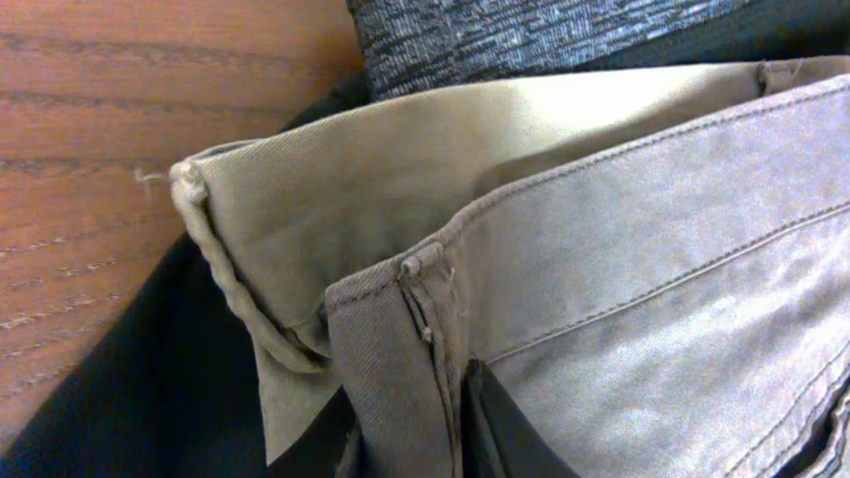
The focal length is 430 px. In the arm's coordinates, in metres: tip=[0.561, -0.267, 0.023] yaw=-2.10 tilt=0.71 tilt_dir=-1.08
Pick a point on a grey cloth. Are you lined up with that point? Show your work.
Grey cloth: at (635, 278)
Going straight down, the gripper lands at: (420, 395)
Error right in the picture ~ 0.066 m
Error up in the picture ~ 0.027 m
Picture right, in the arm's axes = (cos(yaw), sin(yaw)) = (cos(-2.10), sin(-2.10)) = (-0.505, -0.863)
Picture up, in the arm's axes = (-sin(yaw), cos(yaw)) = (0.863, -0.505)
Move = error right * picture right + error up * picture up = 0.066 * (-0.505, -0.863) + 0.027 * (0.863, -0.505) = (-0.010, -0.071) m
Goal = tip + move = (0.561, -0.267) + (-0.010, -0.071) = (0.551, -0.338) m
Distance to move = sqrt((-0.010)**2 + (-0.071)**2) = 0.072 m
Lined up (within 0.02 m)? 0.072 >= 0.02, so no
